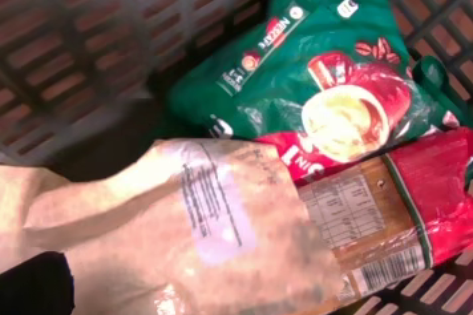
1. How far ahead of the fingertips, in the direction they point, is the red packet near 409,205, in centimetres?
About 13.4 cm
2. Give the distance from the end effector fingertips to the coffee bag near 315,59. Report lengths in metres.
About 0.179 m
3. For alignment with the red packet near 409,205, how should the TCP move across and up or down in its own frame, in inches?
3.0 in right / 3.1 in down
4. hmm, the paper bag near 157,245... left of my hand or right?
Left
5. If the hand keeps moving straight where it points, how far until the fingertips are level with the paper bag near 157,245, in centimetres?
About 10.9 cm
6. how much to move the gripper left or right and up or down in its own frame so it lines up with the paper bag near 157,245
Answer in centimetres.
6.5 cm left / 8.8 cm down
